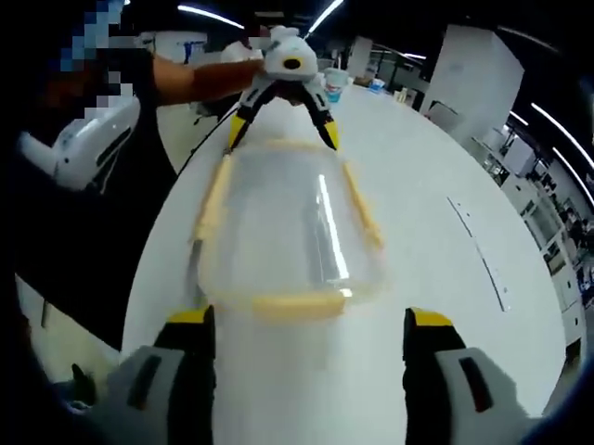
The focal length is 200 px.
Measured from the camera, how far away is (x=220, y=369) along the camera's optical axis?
0.129m

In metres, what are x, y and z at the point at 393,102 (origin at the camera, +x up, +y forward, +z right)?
(0.932, 1.161, 0.656)

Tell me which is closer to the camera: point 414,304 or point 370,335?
point 370,335

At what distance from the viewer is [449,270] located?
23.8 cm

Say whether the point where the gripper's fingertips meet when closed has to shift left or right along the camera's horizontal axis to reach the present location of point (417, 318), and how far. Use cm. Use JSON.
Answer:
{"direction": "right", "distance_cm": 5.0}

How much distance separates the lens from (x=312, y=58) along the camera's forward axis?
0.616ft

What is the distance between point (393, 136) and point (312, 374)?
661 millimetres

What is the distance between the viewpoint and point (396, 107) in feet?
3.359

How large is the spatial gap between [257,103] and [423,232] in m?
0.330

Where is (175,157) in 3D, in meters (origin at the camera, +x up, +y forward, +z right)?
(0.667, 1.512, -1.279)

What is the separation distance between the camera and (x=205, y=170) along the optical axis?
0.304 meters

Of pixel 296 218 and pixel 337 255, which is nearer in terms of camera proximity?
pixel 337 255

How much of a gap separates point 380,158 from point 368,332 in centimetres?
37.9

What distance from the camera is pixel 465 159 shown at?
0.650 metres

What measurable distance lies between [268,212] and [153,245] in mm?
167

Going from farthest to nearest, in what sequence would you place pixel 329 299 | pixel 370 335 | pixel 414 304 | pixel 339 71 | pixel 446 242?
pixel 339 71, pixel 446 242, pixel 414 304, pixel 370 335, pixel 329 299

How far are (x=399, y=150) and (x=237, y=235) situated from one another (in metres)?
0.488

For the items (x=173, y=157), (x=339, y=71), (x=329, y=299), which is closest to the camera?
(x=329, y=299)

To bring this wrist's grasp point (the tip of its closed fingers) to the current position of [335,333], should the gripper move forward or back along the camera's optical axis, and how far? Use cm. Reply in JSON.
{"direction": "forward", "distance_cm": 4.3}

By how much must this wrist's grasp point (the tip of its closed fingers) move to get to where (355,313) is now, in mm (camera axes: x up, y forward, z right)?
(-38, 59, 39)

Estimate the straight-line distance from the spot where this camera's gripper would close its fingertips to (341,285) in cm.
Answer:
8.5

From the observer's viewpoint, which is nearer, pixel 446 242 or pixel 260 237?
pixel 260 237

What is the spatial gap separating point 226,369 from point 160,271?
0.135m

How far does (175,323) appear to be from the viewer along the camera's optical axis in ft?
0.235

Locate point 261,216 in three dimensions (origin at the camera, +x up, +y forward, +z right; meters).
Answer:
(0.012, 0.255, -0.061)

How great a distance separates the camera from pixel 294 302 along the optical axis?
0.381 feet

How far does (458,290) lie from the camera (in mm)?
216
